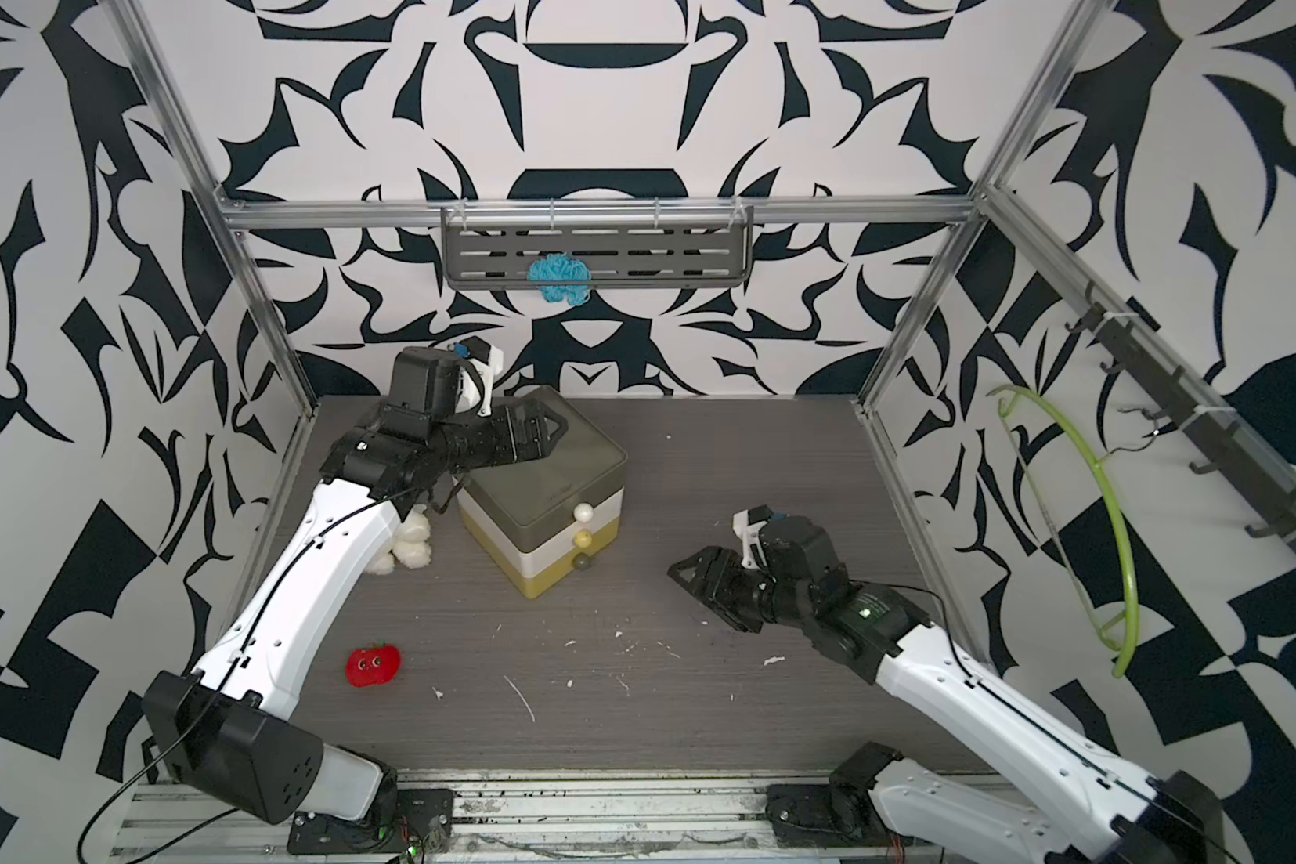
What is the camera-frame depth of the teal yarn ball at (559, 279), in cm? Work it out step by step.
Opposite edges: (528, 279), (590, 279)
Physical span ≈ 9.7 cm
Span in the image = 590 − 528 = 62 px
Focal length ≈ 590 px
Distance from the camera = focal length × physical span ÷ span in the image = 590 × 9.7 ÷ 62 = 92.3 cm
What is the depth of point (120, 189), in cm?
75.2
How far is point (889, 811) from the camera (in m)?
0.62
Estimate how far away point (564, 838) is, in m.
0.74
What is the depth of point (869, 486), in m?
1.12
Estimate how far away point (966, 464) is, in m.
0.99
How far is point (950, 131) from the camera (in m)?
0.88
